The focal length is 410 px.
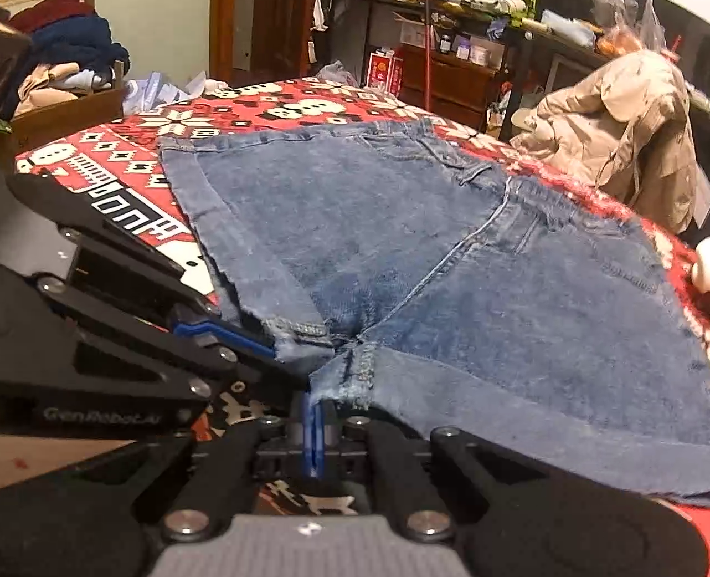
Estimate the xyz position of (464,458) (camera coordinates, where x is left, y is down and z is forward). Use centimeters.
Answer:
(-2.3, 3.4, 7.8)

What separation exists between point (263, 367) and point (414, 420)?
68mm

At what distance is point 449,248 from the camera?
283mm

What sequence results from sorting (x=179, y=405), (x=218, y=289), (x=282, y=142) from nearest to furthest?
(x=179, y=405) → (x=218, y=289) → (x=282, y=142)

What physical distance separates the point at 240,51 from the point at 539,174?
9.957 ft

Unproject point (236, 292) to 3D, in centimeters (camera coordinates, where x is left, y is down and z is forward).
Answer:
(6.5, 0.2, 22.1)

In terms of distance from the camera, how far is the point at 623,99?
2.527 ft

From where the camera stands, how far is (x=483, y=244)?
0.297 meters

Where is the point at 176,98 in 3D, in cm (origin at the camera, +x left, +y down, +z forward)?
(68.0, -75.8, 138.3)

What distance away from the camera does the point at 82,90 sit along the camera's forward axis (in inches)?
39.17

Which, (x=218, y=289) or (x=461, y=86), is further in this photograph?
(x=461, y=86)

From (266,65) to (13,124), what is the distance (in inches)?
78.44

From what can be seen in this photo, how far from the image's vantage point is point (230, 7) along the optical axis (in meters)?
1.543

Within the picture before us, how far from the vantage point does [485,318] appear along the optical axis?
0.236 meters

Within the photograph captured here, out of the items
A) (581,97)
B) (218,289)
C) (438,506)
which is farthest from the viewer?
(581,97)

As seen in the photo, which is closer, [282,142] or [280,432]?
[280,432]

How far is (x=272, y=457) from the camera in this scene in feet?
0.311

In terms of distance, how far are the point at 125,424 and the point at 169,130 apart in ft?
1.421

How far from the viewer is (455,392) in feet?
0.617

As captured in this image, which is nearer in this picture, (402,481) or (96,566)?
(96,566)

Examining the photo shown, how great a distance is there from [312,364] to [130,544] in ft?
0.430

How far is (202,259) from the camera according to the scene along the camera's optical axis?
0.256 m

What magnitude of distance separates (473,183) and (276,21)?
2.502 m
